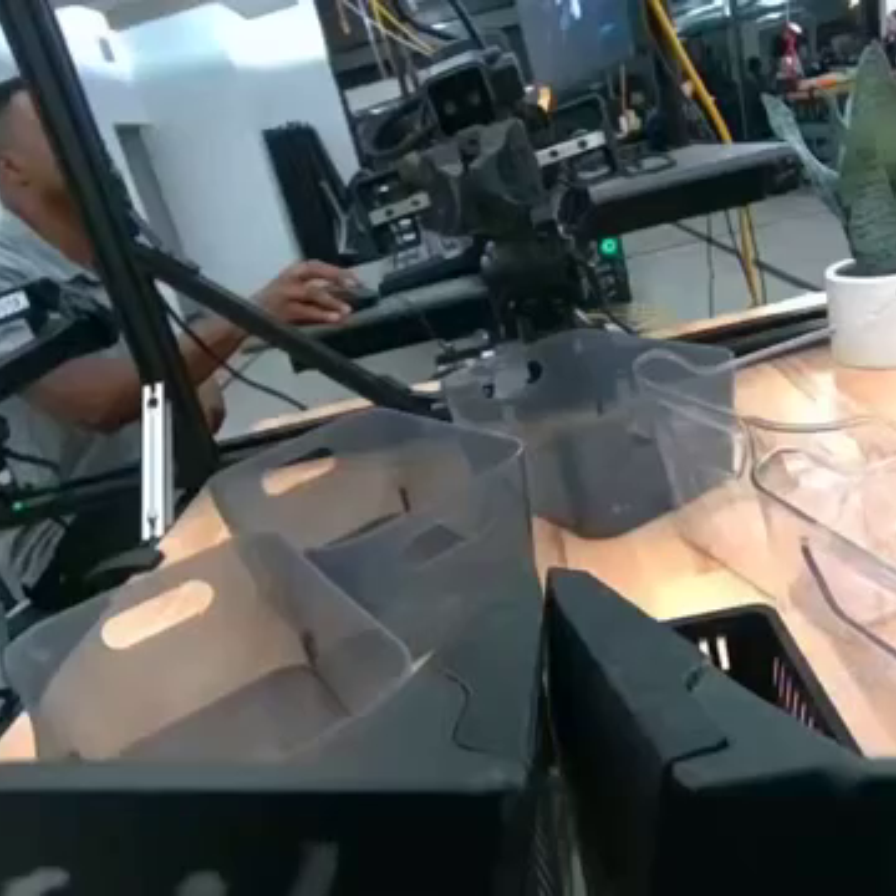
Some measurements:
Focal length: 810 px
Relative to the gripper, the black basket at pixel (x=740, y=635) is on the right.
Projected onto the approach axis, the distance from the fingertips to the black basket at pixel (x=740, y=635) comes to 17.2 cm.
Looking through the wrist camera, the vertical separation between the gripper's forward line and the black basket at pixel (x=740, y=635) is 12.1 cm down.
